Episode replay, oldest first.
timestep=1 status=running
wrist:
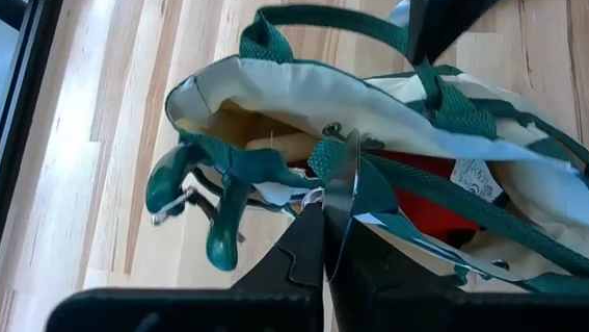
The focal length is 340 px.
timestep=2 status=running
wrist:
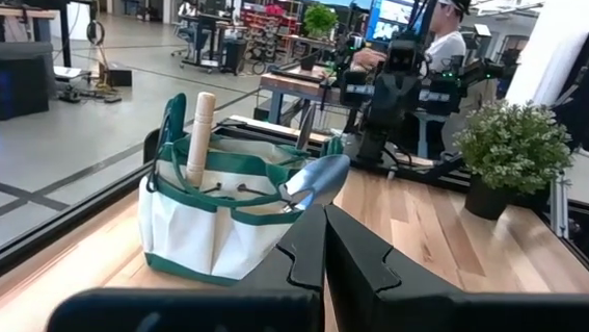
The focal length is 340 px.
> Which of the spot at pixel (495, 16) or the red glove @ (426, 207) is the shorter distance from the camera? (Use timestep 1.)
the red glove @ (426, 207)
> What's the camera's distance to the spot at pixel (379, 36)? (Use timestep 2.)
approx. 2624 mm
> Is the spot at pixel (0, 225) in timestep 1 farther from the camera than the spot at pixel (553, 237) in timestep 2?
no
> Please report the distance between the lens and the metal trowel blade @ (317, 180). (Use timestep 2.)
approx. 360 mm
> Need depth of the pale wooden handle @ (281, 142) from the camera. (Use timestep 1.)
approx. 138 mm
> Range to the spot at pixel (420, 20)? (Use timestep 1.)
approx. 168 mm
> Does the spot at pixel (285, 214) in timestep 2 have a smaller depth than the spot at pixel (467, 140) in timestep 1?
no
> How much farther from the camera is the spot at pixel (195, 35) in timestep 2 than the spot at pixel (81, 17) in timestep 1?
4908 mm
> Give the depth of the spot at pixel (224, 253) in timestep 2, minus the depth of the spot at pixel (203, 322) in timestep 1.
322 mm
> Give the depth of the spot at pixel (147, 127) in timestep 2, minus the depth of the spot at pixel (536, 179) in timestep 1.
3023 mm
